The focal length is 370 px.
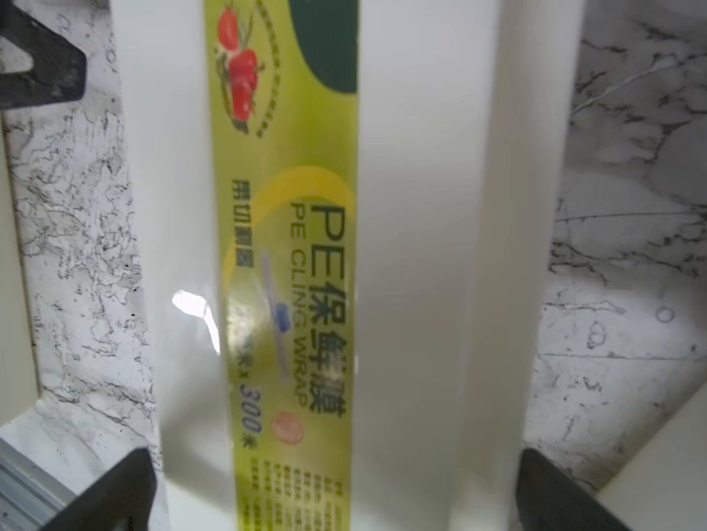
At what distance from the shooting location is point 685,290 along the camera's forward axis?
134 millimetres

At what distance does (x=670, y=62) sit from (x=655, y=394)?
107mm

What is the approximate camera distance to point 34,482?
0.274 metres

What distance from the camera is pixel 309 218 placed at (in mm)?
70

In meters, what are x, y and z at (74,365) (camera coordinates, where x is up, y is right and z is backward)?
(-0.059, -0.179, -0.231)

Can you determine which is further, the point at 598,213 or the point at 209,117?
the point at 598,213

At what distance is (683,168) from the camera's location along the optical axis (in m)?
0.127

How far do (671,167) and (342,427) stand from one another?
0.439ft

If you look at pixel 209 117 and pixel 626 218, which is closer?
pixel 209 117

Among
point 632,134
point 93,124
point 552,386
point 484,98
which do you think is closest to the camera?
point 484,98

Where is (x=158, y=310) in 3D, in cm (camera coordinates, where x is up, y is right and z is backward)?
(-1.0, -4.6, -8.5)

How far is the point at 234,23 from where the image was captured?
0.222 feet

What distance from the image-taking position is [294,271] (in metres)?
0.073

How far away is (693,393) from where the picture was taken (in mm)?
140

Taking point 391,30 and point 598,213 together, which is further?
point 598,213

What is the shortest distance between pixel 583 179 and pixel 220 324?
0.130 m

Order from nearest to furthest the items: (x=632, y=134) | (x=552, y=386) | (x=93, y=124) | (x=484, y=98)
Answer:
(x=484, y=98)
(x=632, y=134)
(x=552, y=386)
(x=93, y=124)

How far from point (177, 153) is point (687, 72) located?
153 mm

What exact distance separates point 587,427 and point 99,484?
0.543 ft

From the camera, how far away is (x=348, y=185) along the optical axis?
6.8 cm

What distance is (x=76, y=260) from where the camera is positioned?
21.1cm

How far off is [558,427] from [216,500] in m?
0.134

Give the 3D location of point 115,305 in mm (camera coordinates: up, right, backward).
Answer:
(-21, -138, -209)
